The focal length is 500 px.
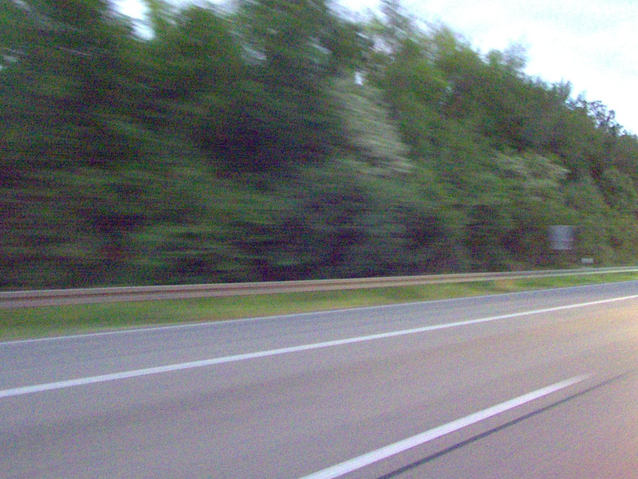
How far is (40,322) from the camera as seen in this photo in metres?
9.82

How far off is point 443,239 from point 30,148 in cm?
2278

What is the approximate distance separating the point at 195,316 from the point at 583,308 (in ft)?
34.5

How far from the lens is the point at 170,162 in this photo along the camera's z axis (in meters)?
25.1

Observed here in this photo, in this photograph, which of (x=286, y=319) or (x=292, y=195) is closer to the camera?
(x=286, y=319)

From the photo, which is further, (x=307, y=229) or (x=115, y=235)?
(x=115, y=235)

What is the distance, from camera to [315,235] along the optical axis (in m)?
25.9

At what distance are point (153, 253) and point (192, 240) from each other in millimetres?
1754

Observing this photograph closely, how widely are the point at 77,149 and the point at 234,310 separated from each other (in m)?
18.0

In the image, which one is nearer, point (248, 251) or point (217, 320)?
point (217, 320)

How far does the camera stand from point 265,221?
23699 mm

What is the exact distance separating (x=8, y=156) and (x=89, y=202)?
13.4 ft

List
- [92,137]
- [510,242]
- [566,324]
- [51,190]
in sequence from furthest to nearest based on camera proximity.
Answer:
[510,242], [92,137], [51,190], [566,324]

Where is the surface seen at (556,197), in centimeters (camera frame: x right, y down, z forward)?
(2005, -345, 4192)

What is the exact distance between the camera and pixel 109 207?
940 inches

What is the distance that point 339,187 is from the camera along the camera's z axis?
26410 millimetres

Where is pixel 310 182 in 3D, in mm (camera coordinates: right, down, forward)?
(-482, -2962, 26817)

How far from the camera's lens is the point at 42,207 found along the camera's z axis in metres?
22.7

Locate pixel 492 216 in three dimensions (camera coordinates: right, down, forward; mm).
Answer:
(12813, -1643, 36758)

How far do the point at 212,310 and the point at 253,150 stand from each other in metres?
20.5

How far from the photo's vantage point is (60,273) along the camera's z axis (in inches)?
915

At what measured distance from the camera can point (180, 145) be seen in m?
25.4

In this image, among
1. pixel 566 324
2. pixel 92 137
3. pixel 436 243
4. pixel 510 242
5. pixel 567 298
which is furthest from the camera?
pixel 510 242
